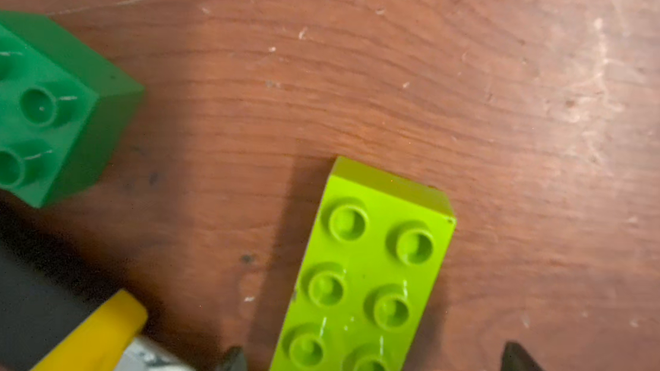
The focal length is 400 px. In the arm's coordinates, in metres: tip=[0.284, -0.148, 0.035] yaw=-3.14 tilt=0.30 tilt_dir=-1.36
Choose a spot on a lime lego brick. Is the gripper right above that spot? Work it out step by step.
Lime lego brick: pixel (384, 219)
Going straight down, the gripper lands at: (379, 351)
Error right in the picture: about 0.001 m
Error up in the picture: about 0.030 m
Picture right, in the arm's axes = (cos(yaw), sin(yaw)) = (cos(-3.14), sin(-3.14)) = (-1.000, -0.002)
Picture up, in the arm's axes = (-sin(yaw), cos(yaw)) = (0.002, -1.000)
Move = error right * picture right + error up * picture up = 0.001 * (-1.000, -0.002) + 0.030 * (0.002, -1.000) = (-0.001, -0.030) m
New position = tip + move = (0.284, -0.148) + (-0.001, -0.030) = (0.283, -0.178) m
Length of the move = sqrt((-0.001)^2 + (-0.030)^2) = 0.030 m
Lined up (within 0.02 m)? 0.030 >= 0.02, so no
